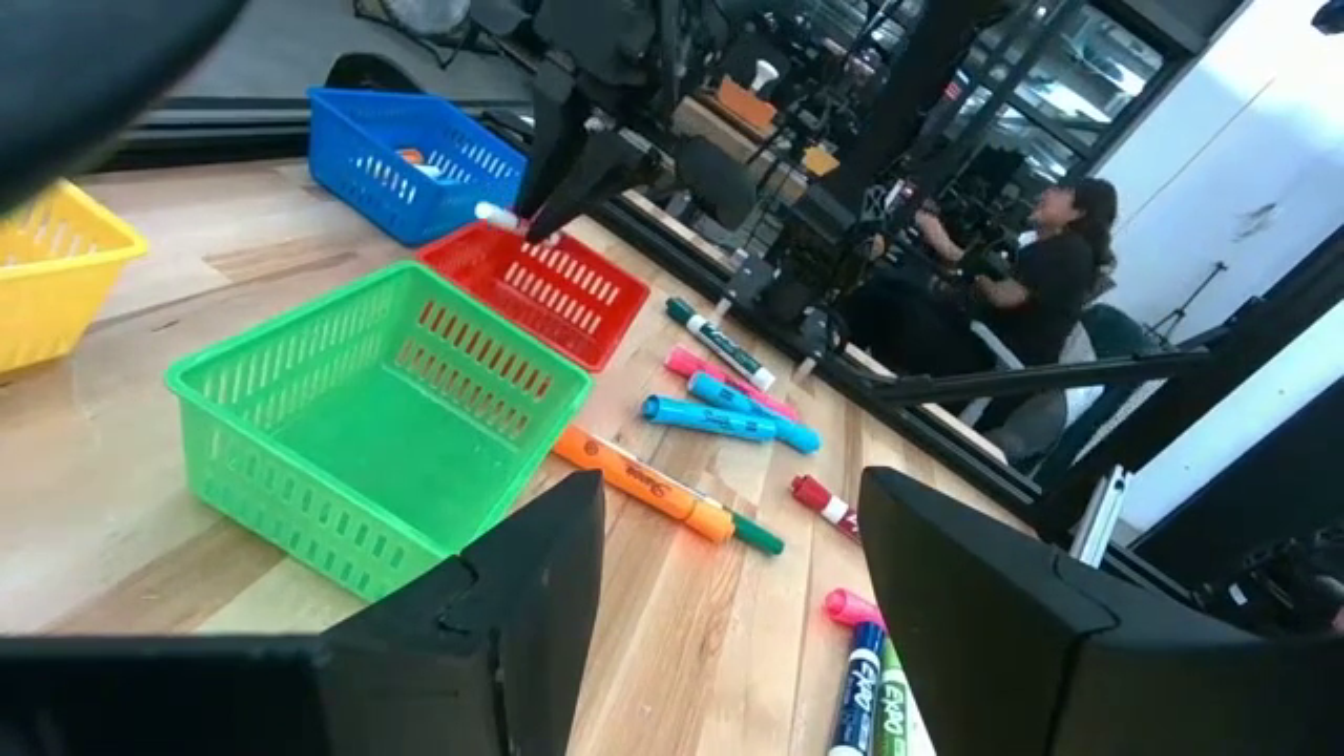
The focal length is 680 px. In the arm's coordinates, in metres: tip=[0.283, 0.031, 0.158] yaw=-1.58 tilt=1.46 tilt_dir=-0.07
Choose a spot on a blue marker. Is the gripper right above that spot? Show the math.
Blue marker: at (664, 410)
Spot straight below the gripper: below the picture
Error right in the picture: about 0.060 m
Error up in the picture: about 0.312 m
Picture right, in the arm's axes = (cos(yaw), sin(yaw)) = (cos(-1.58), sin(-1.58)) = (-0.009, -1.000)
Picture up, in the arm's axes = (-sin(yaw), cos(yaw)) = (1.000, -0.009)
Move = error right * picture right + error up * picture up = 0.060 * (-0.009, -1.000) + 0.312 * (1.000, -0.009) = (0.311, -0.063) m
Goal = tip + move = (0.283, 0.031) + (0.311, -0.063) = (0.594, -0.032) m
Length of the move = sqrt(0.311^2 + (-0.063)^2) = 0.317 m
Lined up (within 0.02 m)? 0.317 >= 0.02, so no
